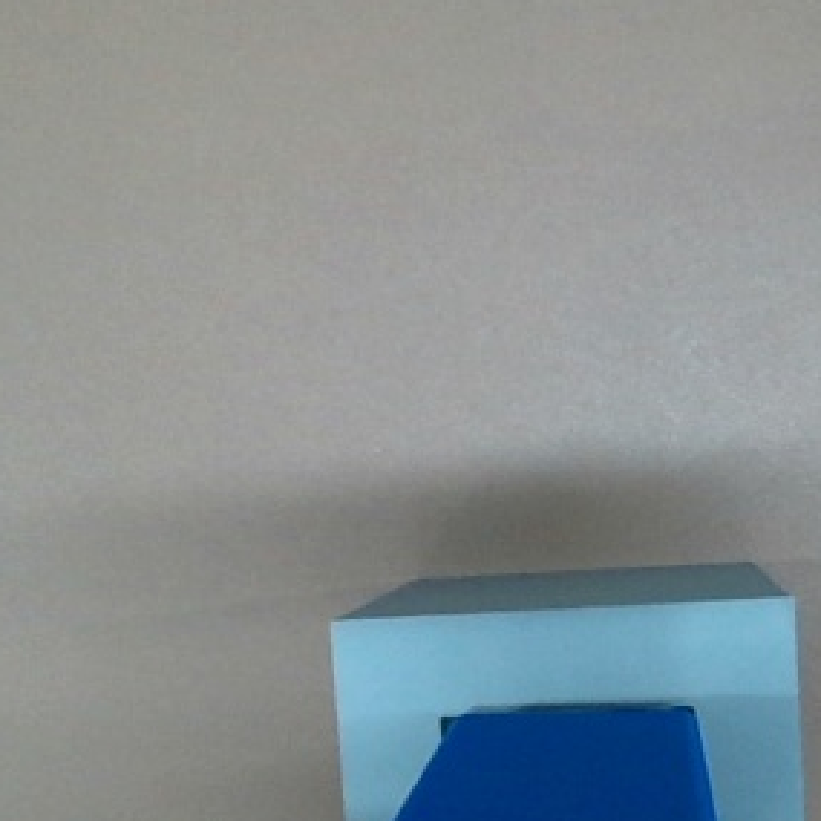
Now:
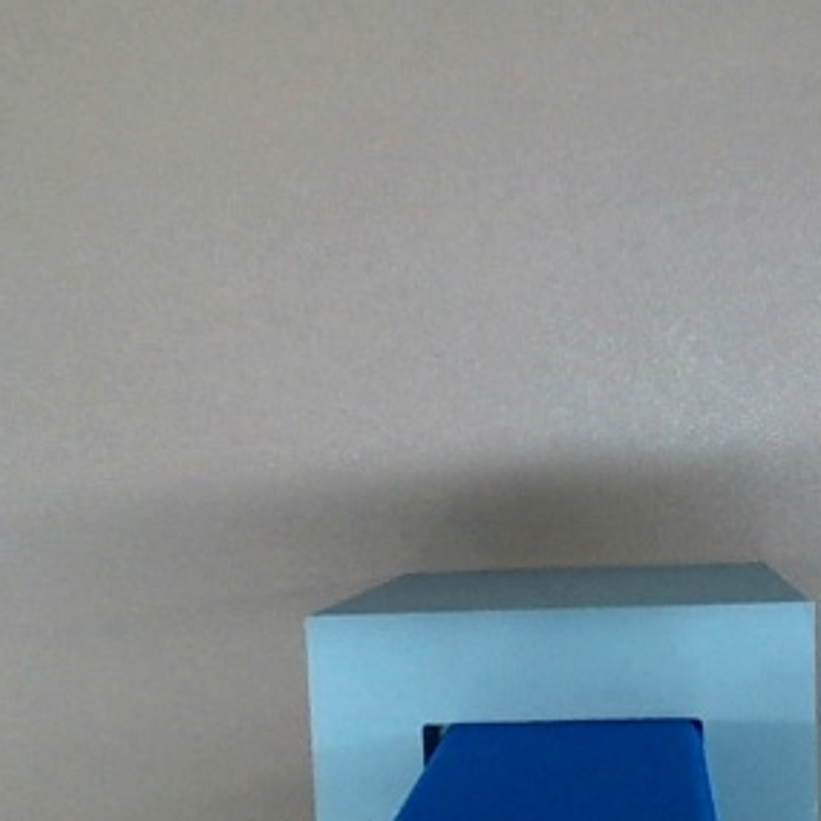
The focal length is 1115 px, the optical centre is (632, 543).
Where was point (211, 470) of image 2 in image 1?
[241, 463]
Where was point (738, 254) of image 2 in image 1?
[738, 264]
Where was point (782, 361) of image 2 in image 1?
[777, 364]
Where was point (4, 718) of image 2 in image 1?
[42, 695]
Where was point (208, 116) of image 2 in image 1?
[241, 130]
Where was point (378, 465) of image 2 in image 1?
[398, 459]
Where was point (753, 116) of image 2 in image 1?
[752, 135]
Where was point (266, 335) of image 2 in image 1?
[294, 336]
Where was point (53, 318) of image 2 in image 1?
[93, 318]
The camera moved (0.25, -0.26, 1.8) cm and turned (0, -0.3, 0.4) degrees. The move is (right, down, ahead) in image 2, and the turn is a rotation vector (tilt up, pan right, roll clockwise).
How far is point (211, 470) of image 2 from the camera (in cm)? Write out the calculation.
Match in image 1: (241, 463)
Lens distortion: small
Corrected for the turn = (241, 463) rotated by (0, 0.3, -0.4) degrees = (247, 466)
Parallax in x = 247 - 211 = 36 px
Pixels from centre = 247 - 632 = -385 px
Depth = (focal length × move right - pixels from centre × move ahead) / parallax = (1115 × 0.25 - (-385) × 1.8) / 36 = (278.75 - (-693)) / 36 = 971.75 / 36 = 27.0 cm
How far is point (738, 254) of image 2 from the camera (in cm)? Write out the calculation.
Match in image 1: (738, 264)
Lens distortion: small
Corrected for the turn = (738, 264) rotated by (0, 0.3, -0.4) degrees = (742, 263)
Parallax in y = 263 - 254 = 9 px, too small to triangulate
Depth by eye ≈ 26.6 cm
